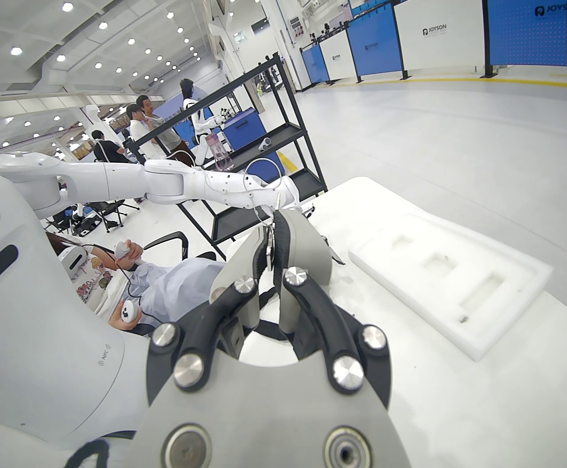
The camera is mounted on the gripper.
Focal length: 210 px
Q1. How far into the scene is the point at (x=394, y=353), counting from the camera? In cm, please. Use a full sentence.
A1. The point at (x=394, y=353) lies at roughly 35.8 centimetres from the camera.

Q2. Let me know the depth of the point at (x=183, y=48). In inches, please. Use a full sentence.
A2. In this image, the depth of the point at (x=183, y=48) is roughly 213.2 inches.

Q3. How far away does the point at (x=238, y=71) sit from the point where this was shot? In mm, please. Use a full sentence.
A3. From the lens, the point at (x=238, y=71) is about 5568 millimetres away.

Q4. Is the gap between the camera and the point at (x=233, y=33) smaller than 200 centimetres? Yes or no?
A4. no

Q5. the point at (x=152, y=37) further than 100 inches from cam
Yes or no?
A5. yes

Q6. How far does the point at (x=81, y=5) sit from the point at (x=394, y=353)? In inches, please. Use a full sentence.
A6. The straight-line distance between the point at (x=394, y=353) and the point at (x=81, y=5) is 219.3 inches.

